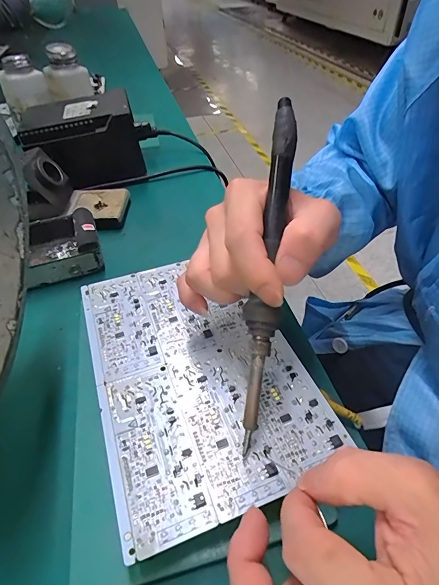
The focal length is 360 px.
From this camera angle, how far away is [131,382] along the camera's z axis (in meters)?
0.246

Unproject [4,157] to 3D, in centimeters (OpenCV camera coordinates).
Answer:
(-12.7, -8.0, 21.5)

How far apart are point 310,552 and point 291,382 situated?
0.113 metres

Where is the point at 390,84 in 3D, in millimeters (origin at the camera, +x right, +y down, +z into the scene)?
(164, -199, 344)

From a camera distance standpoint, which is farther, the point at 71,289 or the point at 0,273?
the point at 71,289

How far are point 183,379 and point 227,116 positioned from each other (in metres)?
2.681

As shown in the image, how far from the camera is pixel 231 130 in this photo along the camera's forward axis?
2.485m

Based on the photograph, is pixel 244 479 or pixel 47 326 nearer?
pixel 244 479

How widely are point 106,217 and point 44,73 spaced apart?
10.53 inches

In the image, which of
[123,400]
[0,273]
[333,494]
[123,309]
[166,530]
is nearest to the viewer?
[333,494]

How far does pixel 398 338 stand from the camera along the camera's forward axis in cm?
41.2

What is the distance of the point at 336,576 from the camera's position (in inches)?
5.23

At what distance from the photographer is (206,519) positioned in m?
0.187

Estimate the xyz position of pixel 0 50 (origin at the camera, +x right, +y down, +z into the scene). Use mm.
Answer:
(-636, -702, 1054)

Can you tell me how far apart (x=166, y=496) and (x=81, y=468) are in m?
0.064

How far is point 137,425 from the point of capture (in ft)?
0.739

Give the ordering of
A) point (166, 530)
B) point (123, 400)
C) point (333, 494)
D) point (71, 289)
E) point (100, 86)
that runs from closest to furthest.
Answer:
point (333, 494), point (166, 530), point (123, 400), point (71, 289), point (100, 86)

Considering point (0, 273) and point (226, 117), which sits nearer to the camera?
point (0, 273)

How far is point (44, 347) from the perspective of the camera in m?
0.302

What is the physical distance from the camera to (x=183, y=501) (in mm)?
194

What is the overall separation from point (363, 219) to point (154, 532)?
23.7 cm

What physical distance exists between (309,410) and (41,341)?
8.73 inches

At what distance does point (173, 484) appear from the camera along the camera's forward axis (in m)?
0.200
